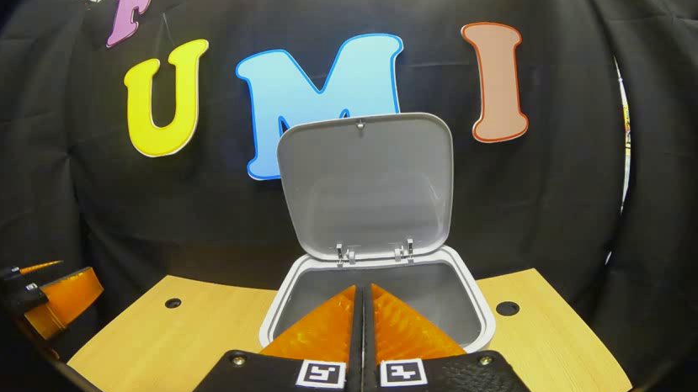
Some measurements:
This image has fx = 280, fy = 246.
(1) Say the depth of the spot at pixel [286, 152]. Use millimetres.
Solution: 267 mm.
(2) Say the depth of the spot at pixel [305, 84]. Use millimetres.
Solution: 457 mm.
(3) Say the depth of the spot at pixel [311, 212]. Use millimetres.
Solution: 298 mm.
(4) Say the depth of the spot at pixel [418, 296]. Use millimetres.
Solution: 341 mm.
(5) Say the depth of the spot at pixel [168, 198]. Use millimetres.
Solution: 572 mm.
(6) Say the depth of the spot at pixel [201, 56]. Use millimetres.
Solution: 462 mm.
